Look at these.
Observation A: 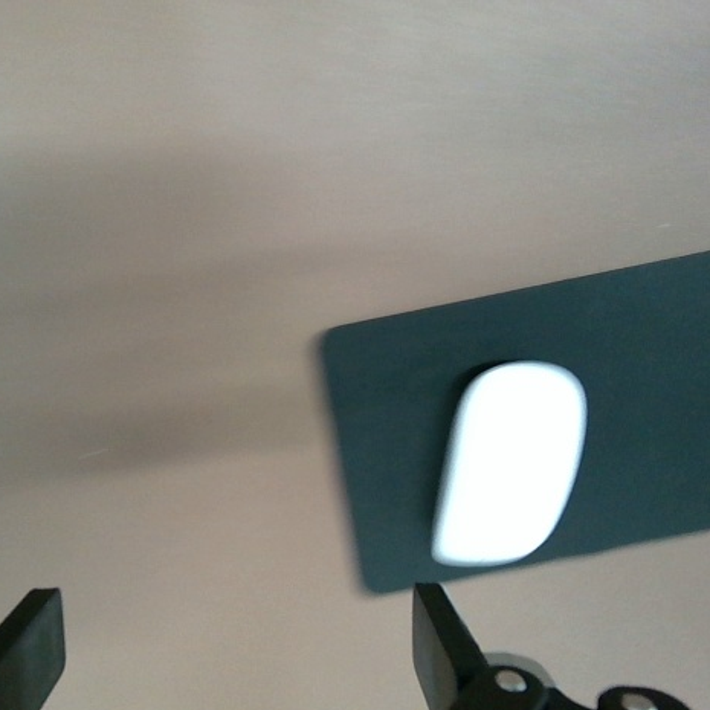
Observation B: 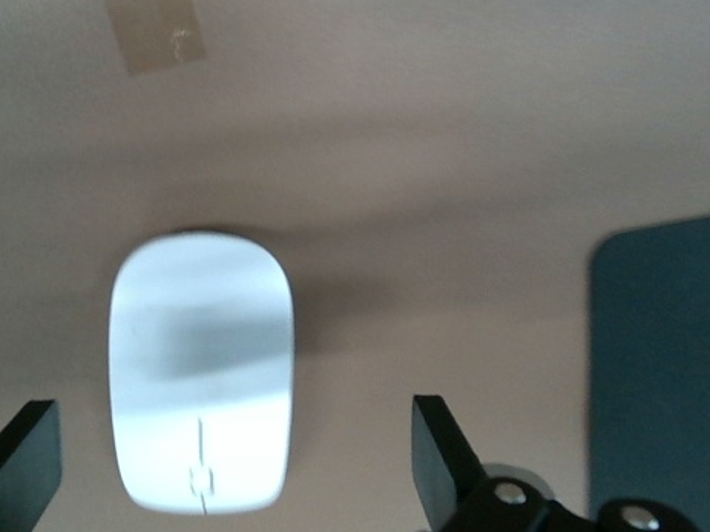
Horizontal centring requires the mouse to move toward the right.
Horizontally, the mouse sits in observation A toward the right.
